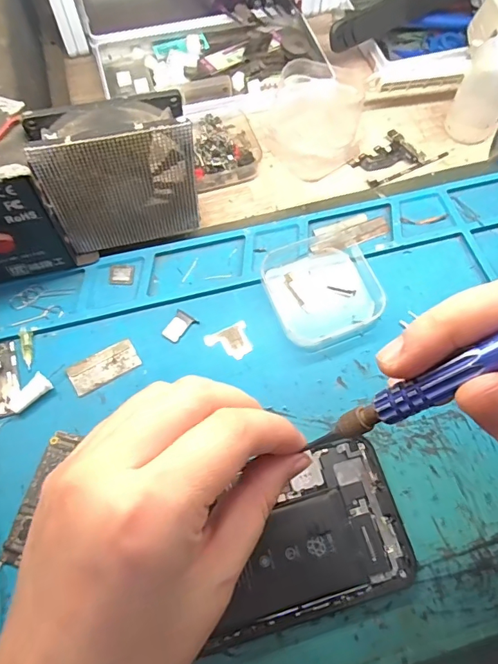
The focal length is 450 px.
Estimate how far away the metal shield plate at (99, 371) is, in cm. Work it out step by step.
Edges: (71, 385), (135, 350)
Real span ≈ 4.1 cm
Span in the image = sqrt((135 - 71)^2 + (385 - 350)^2) = 73 px
Depth = focal length * real span / span in the image = 450 * 4.1 / 73 = 25.3 cm
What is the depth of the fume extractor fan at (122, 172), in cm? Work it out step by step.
Edges: (26, 162), (192, 136)
Real span ≈ 9.6 cm
Span in the image = sqrt((192 - 26)^2 + (162 - 136)^2) = 168 px
Depth = focal length * real span / span in the image = 450 * 9.6 / 168 = 25.7 cm
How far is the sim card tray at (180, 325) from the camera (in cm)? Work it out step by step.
Edges: (189, 315), (168, 341)
Real span ≈ 2.0 cm
Span in the image = sqrt((189 - 168)^2 + (341 - 315)^2) = 33 px
Depth = focal length * real span / span in the image = 450 * 2.0 / 33 = 27.3 cm
